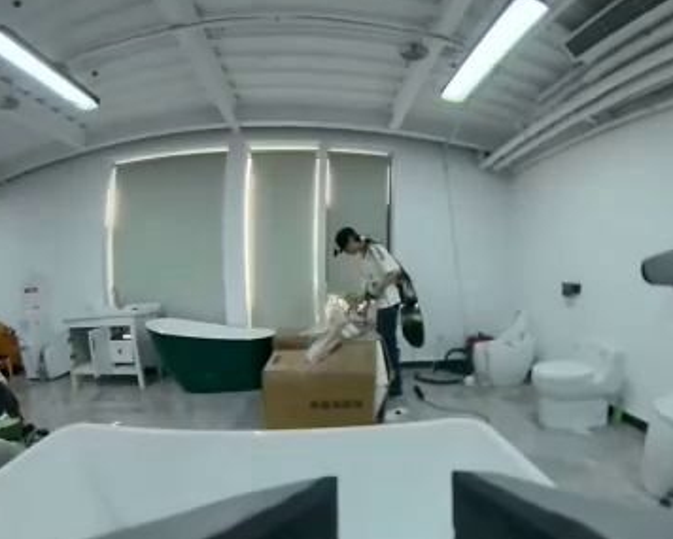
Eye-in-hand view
The depth of point column 494, row 307 is 10.6 feet.
Ranking point column 600, row 197 and point column 263, row 182 by depth, the farther comes out as point column 263, row 182.
Of the two, point column 155, row 203 and point column 645, row 316, the farther is point column 155, row 203.
The camera sees point column 483, row 265 at a depth of 10.7 feet.
The depth of point column 401, row 258 is 10.7 feet.
The distance separating point column 494, row 307 and point column 401, row 258 is roughly 4.4 feet.
The estimated distance from point column 600, row 197 to point column 155, row 203 is 15.0 feet.
